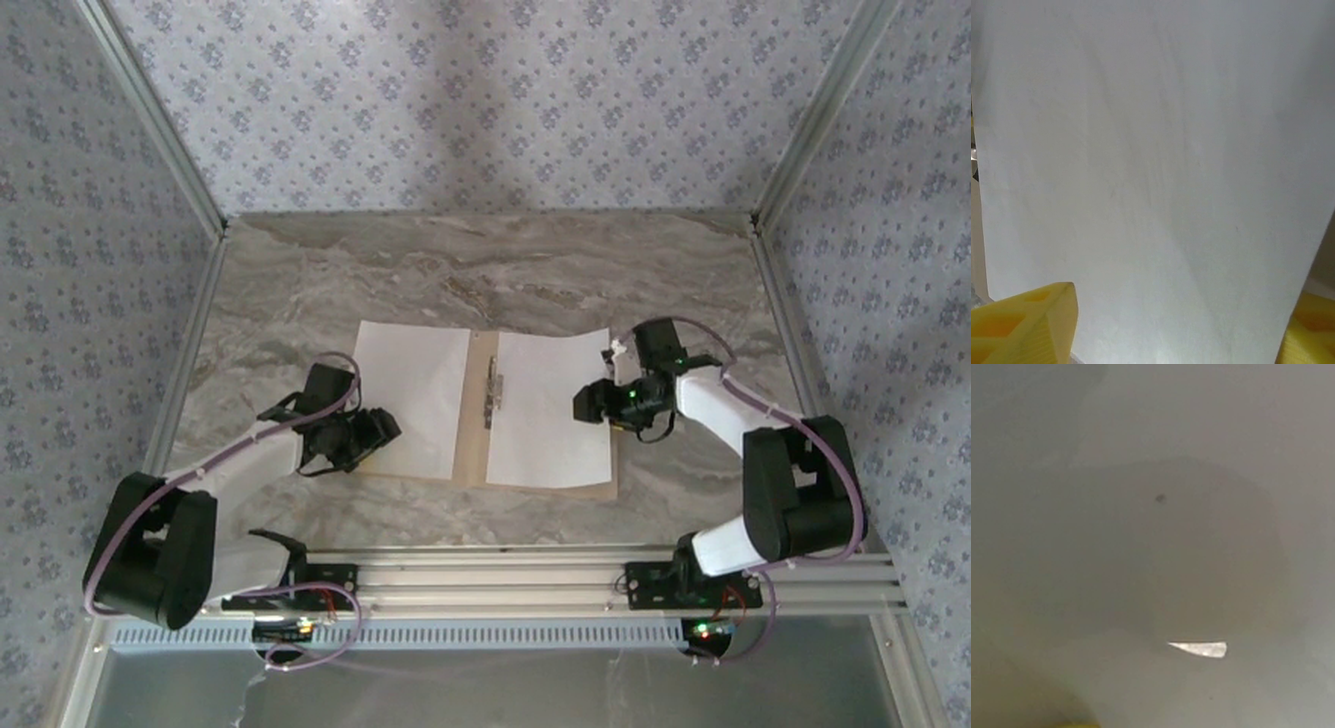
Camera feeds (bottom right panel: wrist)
1. How far does the camera sit from pixel 1009,697 in centimeters?
9.0
2. Say the depth of the white sheet at 1223,461. I need it in centimeters.
8.8
3. Depth to pixel 1025,418, please. I need it in centimeters.
7.8
4. Find the distance between pixel 1323,609 and the camera. I need it in centimeters.
10.2
